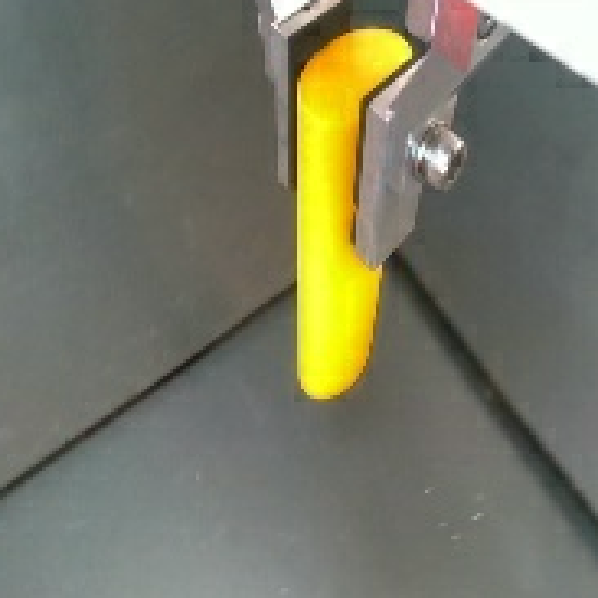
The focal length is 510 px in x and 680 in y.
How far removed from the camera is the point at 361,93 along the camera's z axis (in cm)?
12.8

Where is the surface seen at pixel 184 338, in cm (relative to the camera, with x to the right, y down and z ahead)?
(-6.0, 1.6, 27.1)

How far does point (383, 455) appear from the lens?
255 mm

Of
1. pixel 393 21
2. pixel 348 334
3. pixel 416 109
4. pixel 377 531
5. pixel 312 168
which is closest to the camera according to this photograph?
pixel 416 109

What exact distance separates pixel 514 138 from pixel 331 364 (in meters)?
0.148

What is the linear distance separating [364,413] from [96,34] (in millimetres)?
189

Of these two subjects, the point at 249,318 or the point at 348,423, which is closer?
the point at 348,423

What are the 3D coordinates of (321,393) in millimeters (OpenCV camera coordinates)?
(9, 28, 203)

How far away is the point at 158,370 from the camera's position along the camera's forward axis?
26.7 cm

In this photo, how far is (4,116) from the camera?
8.99 inches

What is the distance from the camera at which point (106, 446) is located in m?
0.260

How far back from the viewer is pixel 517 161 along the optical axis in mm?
259

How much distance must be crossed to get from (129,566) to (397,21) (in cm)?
25.6

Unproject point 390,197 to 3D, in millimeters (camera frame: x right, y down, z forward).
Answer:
(21, -18, 118)

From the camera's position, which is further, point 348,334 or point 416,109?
point 348,334

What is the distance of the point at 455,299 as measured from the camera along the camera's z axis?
0.897 ft

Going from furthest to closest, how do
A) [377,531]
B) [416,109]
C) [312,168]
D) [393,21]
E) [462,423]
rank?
[393,21] → [462,423] → [377,531] → [312,168] → [416,109]

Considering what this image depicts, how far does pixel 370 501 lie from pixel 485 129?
0.158 m

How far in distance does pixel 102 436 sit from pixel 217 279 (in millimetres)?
84

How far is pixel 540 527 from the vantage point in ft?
0.776

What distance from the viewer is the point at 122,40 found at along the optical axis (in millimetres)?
244

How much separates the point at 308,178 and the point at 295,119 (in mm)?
13
